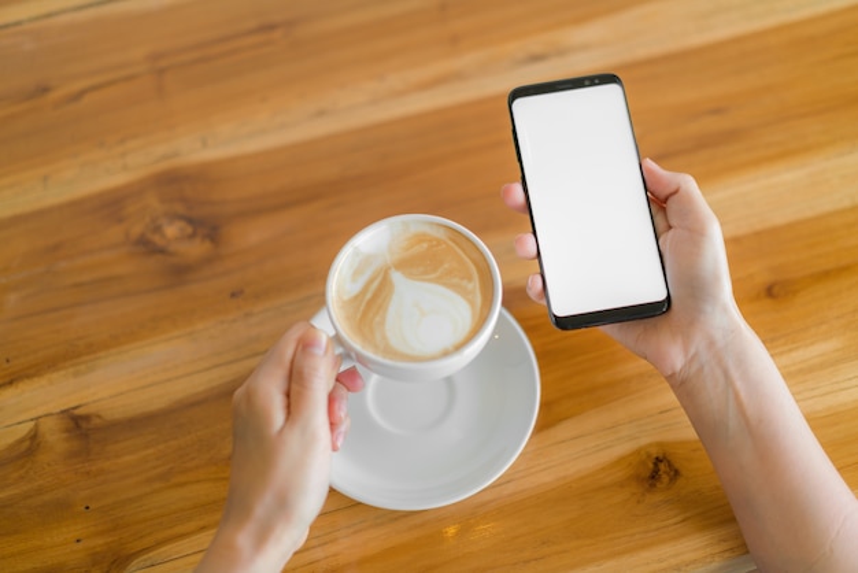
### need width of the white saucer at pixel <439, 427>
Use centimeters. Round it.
14 cm

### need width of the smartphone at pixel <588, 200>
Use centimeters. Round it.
7 cm

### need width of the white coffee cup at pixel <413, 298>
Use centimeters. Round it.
10 cm

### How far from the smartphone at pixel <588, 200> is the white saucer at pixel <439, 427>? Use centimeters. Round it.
16 cm

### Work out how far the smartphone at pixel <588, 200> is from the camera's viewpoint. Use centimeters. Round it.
65 cm

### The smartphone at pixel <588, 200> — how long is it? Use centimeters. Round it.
15 cm

